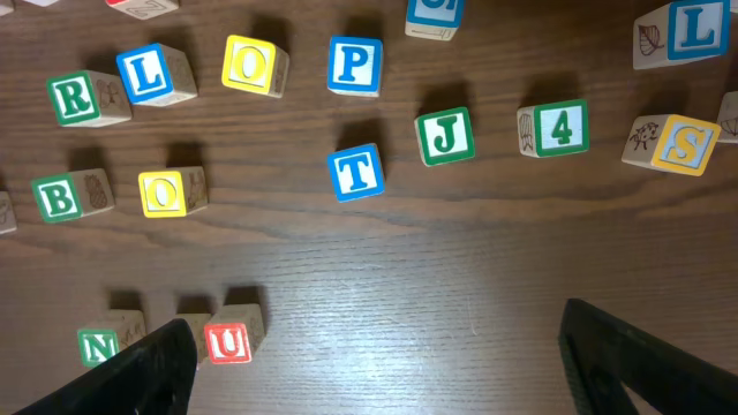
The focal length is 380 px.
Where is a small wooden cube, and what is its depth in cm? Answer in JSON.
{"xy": [73, 194], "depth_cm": 24.6}
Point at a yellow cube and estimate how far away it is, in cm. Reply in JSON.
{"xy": [257, 62], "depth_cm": 22.0}
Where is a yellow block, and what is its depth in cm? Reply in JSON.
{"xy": [687, 140], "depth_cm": 20.9}
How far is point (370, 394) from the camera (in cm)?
29.2
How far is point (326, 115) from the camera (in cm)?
25.2
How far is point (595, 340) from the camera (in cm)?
8.1
